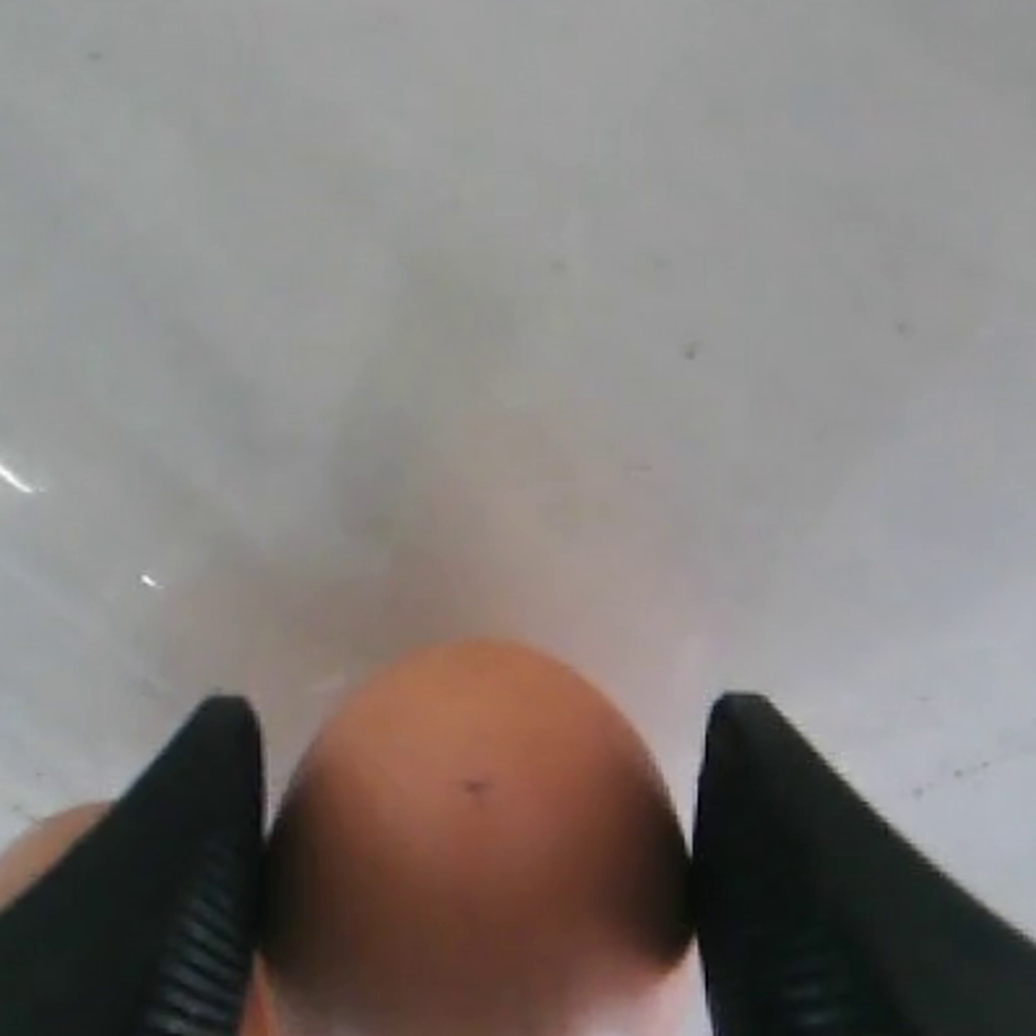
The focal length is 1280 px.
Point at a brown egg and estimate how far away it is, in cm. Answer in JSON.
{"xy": [480, 917], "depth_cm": 9.9}
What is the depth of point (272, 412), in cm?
12.9
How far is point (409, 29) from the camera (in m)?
0.104
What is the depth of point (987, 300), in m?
0.106
